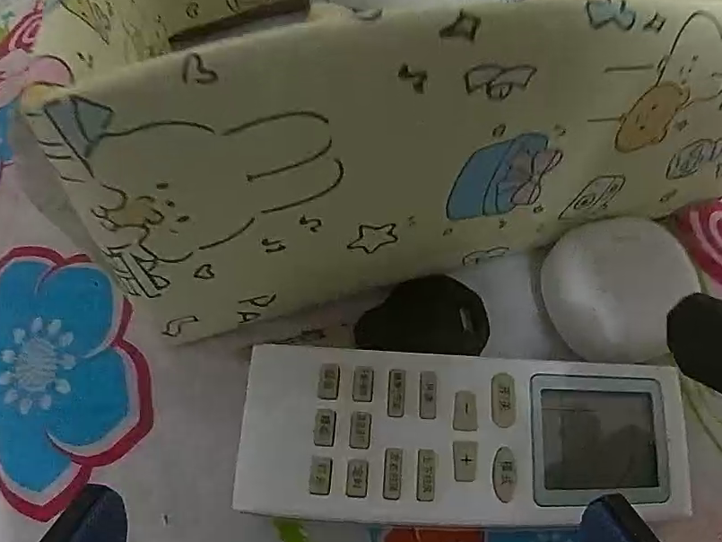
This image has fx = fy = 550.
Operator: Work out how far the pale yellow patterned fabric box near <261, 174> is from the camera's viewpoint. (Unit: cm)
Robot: It's about 10 centimeters away.
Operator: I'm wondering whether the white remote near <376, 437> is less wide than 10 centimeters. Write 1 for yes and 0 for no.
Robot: 1
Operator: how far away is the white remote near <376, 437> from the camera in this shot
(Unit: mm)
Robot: Roughly 130 millimeters from the viewpoint.
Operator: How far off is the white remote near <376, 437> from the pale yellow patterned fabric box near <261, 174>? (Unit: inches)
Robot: Around 3 inches, point to point.
